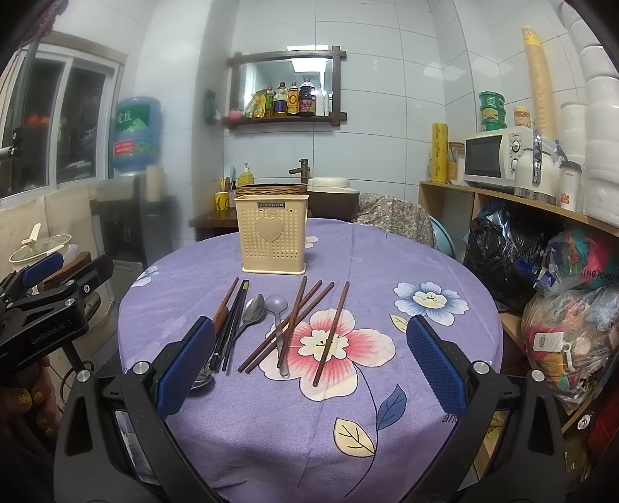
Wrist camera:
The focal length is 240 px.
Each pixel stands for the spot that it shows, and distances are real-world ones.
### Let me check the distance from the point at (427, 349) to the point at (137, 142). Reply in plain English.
Approximately 1259 millimetres.

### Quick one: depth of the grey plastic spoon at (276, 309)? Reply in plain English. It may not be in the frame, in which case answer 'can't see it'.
Estimated at 349 millimetres.

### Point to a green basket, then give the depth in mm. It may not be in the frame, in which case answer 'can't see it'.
can't see it

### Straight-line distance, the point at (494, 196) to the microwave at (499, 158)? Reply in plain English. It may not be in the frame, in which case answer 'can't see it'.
It's about 167 millimetres.

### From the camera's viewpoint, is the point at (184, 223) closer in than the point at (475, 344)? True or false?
false

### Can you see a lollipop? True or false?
false

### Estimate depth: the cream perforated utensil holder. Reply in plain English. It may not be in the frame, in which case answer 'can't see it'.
The depth is 458 millimetres.

